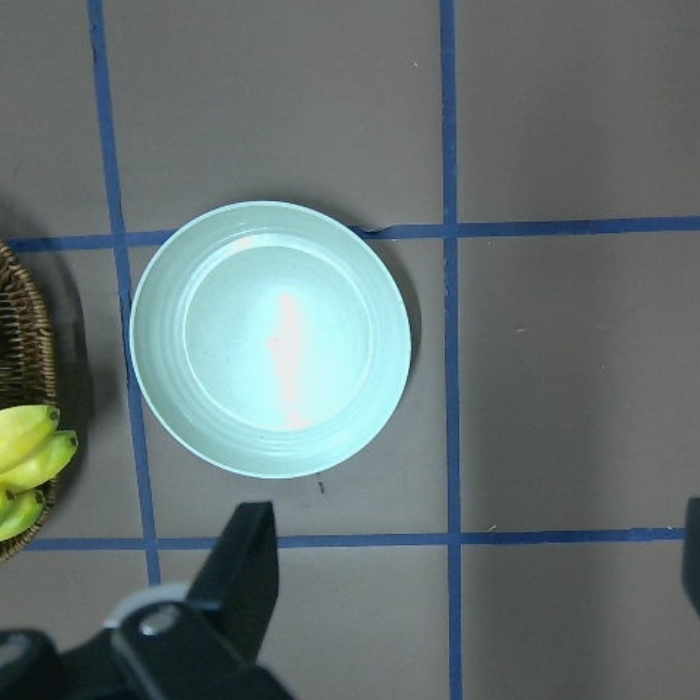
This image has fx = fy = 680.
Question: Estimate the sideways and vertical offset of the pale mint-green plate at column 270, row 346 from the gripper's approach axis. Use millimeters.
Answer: 135 mm left and 30 mm down

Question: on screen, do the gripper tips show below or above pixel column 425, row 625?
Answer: above

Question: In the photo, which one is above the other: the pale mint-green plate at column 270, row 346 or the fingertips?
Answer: the pale mint-green plate at column 270, row 346

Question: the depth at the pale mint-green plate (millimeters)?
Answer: about 496 mm

